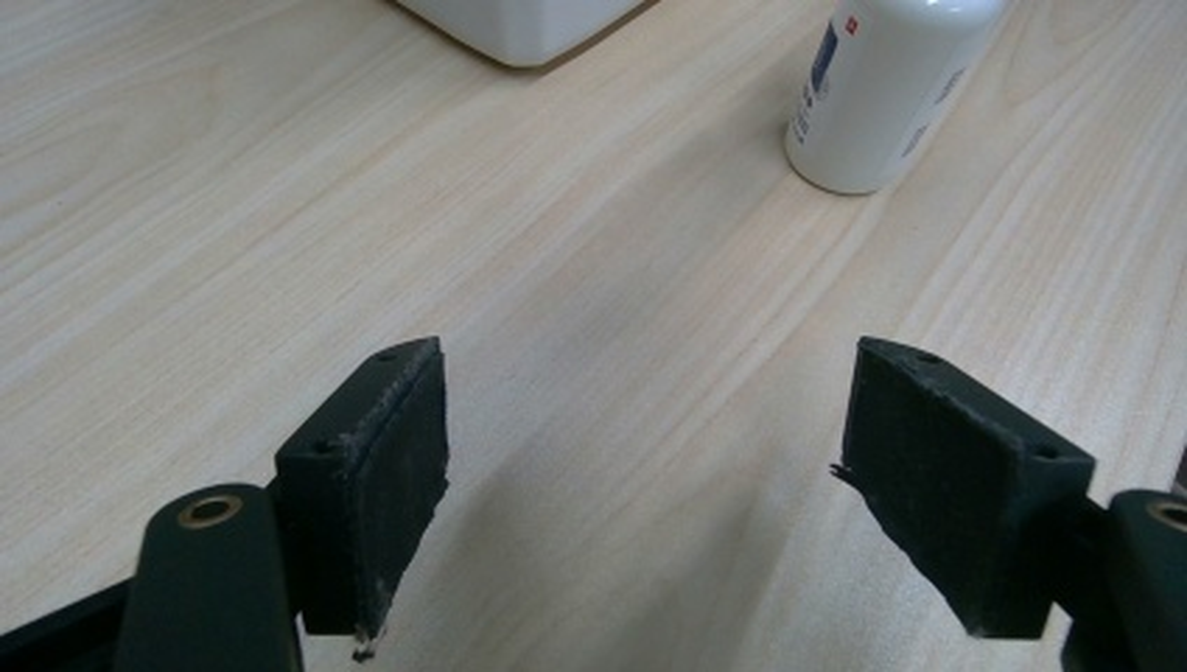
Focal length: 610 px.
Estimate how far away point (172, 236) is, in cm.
14.6
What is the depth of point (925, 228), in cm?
15.6
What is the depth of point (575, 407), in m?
0.13
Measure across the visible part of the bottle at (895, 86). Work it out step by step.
Physical size: about 3.1 cm
Opposite edges: (820, 52), (945, 108)
Apparent size = sqrt((945 - 820)^2 + (108 - 52)^2) = 137 px
